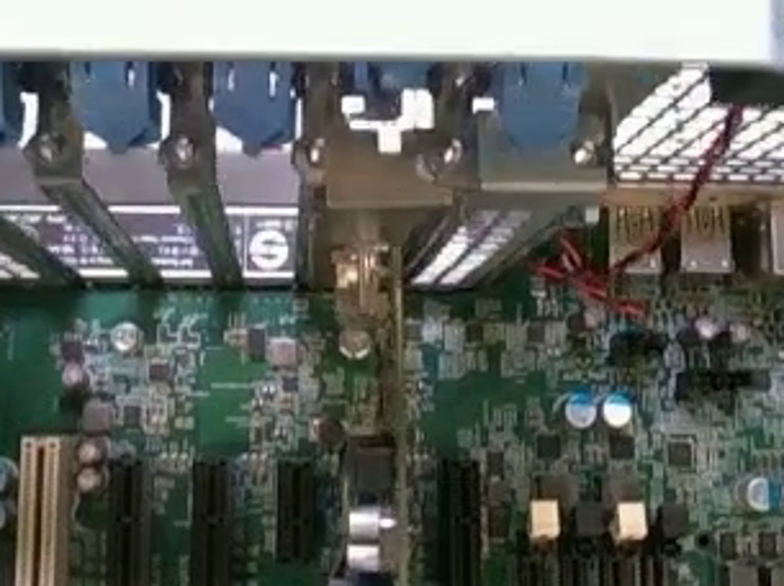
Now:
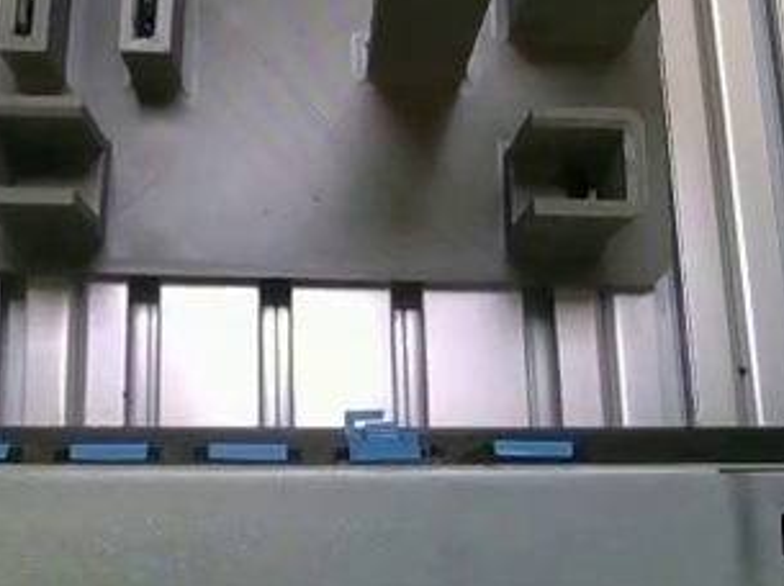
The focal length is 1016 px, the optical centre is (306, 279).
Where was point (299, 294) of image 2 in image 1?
hidden
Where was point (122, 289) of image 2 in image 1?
hidden
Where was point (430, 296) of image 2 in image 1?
hidden
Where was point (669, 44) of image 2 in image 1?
out of view
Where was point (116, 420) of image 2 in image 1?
hidden
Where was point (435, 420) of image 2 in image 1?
hidden
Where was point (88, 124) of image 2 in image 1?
out of view
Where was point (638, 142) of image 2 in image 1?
out of view
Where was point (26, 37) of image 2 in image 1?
out of view
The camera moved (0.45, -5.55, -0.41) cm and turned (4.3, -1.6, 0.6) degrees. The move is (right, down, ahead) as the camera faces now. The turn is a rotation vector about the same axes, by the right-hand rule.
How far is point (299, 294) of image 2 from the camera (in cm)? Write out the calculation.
Same point in image 1: hidden, so can't triangulate
Depth by eye ≈ 30.5 cm
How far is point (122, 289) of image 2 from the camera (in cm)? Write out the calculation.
Same point in image 1: hidden, so can't triangulate
Depth by eye ≈ 30.5 cm
